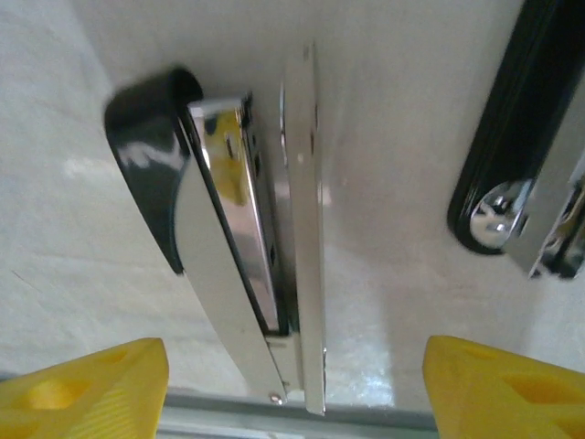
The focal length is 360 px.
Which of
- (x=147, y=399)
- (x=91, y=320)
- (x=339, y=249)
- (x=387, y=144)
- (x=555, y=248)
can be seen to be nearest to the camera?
(x=147, y=399)

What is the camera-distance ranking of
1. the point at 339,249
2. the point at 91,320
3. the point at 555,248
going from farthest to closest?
the point at 91,320 > the point at 339,249 > the point at 555,248

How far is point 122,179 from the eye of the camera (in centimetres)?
13.7

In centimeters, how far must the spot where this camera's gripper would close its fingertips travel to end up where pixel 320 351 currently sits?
5.0

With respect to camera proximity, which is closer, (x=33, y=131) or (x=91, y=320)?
(x=33, y=131)

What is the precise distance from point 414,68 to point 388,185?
4.1cm

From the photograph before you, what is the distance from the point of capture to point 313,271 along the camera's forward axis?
0.116 m

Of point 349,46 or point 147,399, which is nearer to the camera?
point 147,399

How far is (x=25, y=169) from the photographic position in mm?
136

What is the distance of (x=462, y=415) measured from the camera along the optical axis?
0.074m

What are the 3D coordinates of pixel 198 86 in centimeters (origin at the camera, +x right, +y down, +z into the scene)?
(-2.8, -4.3, 11.3)

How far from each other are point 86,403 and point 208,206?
2.51 inches

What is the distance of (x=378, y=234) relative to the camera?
0.147 meters

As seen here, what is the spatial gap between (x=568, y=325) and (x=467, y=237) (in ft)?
0.280

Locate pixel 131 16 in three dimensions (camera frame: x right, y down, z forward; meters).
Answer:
(-0.047, -0.062, 0.108)

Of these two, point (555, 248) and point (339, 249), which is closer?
point (555, 248)

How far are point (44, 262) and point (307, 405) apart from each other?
13.5cm

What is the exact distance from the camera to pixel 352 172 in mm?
133

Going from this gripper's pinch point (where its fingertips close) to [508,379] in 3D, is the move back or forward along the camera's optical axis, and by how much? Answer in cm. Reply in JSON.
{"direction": "back", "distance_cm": 2.4}

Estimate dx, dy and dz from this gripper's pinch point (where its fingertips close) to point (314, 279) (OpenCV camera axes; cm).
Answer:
(0.7, -1.6, 2.4)

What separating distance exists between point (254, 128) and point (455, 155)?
2.85 inches

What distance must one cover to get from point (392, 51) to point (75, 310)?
18.1cm

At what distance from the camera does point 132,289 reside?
168 mm

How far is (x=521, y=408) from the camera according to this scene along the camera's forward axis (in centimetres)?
5.8

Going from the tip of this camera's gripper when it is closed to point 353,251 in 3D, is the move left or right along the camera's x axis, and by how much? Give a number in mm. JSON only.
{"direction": "right", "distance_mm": 26}

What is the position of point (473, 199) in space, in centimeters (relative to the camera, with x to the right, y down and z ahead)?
(6.7, -0.8, 12.9)

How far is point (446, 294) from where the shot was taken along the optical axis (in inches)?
6.44
